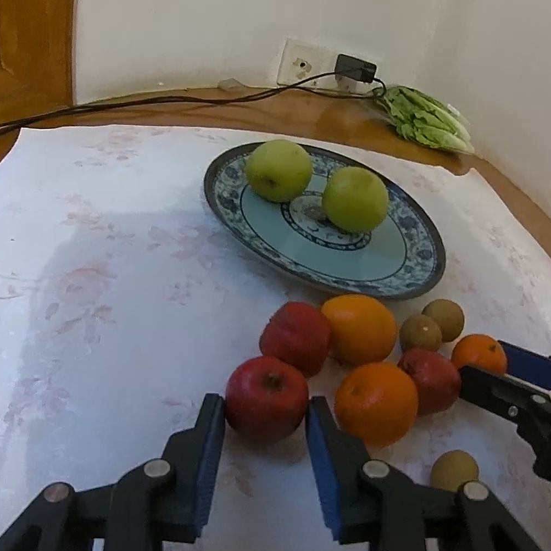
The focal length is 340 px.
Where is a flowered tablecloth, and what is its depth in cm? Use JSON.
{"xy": [56, 328], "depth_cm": 13.8}
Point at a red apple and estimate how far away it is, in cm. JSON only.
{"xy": [268, 406], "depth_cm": 10.9}
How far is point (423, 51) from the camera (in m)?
0.553
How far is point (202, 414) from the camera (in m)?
0.104
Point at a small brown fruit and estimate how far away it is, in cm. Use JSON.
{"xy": [455, 471], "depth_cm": 12.0}
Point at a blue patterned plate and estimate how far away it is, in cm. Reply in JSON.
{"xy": [413, 267], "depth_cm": 21.3}
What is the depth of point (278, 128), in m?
0.354
